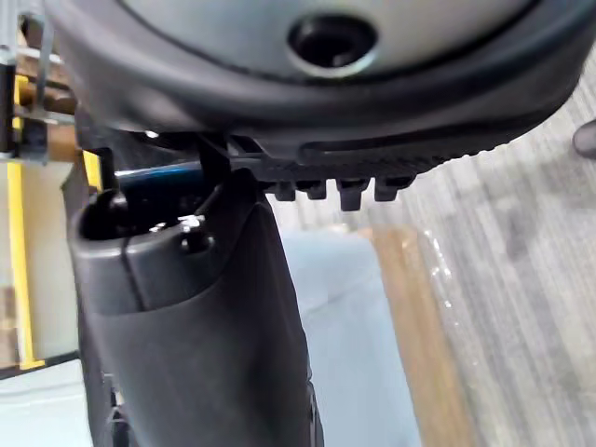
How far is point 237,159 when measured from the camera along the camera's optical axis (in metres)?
0.067

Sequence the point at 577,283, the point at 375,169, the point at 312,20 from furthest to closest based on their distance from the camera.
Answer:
1. the point at 577,283
2. the point at 375,169
3. the point at 312,20

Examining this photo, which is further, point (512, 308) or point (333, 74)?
point (512, 308)

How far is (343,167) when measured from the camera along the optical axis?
7.3cm

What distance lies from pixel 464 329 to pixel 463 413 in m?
0.172

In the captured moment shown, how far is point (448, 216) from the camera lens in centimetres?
64.4

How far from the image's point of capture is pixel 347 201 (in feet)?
0.391

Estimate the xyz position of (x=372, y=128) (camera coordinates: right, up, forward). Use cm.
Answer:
(1.3, 2.0, 5.6)

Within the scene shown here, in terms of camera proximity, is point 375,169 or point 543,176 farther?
point 543,176

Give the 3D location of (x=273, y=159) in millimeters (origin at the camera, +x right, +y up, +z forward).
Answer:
(-8, 17, 68)

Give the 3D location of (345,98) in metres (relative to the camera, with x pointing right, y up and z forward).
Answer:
(0.007, 0.023, 0.050)

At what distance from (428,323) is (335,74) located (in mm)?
646

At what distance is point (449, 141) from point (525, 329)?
0.697 metres

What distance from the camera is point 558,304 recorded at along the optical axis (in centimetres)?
53.7

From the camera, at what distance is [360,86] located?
4.9cm

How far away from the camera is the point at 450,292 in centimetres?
66.3

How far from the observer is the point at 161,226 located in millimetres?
50

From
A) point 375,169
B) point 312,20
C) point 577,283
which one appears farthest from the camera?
point 577,283

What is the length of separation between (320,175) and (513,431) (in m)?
0.838

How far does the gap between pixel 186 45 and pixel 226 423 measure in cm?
7.3

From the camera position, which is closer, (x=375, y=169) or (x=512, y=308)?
(x=375, y=169)

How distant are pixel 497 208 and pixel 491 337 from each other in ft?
0.934

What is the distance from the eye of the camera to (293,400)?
74mm
